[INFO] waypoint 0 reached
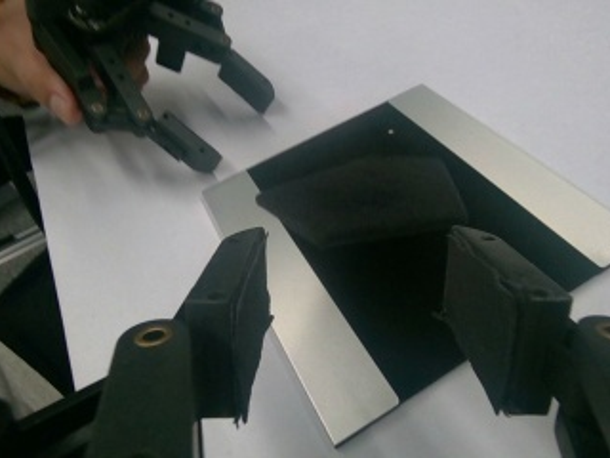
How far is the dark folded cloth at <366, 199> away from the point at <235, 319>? 6.3 in
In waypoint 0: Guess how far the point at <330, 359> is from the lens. 6.7 in
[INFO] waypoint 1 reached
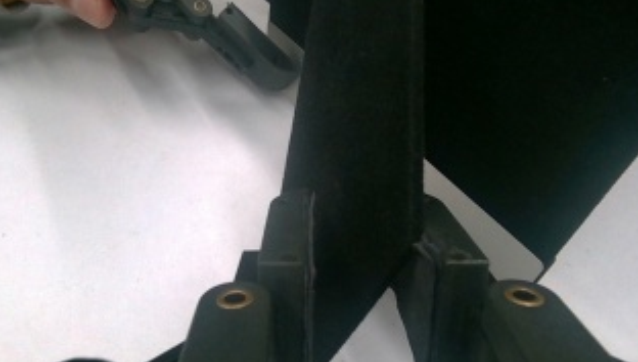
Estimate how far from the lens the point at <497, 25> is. 5.0 in
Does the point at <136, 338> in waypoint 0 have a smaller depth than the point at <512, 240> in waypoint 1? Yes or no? Yes
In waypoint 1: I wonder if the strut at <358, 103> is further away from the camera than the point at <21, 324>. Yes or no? No
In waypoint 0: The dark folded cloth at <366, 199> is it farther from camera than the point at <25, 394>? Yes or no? No
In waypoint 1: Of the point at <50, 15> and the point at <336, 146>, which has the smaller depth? The point at <336, 146>
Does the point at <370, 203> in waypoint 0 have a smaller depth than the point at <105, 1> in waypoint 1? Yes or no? No
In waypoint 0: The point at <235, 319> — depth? 2.8 in
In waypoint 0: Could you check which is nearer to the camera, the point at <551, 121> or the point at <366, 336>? The point at <366, 336>
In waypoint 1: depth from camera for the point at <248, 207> 6.9 in
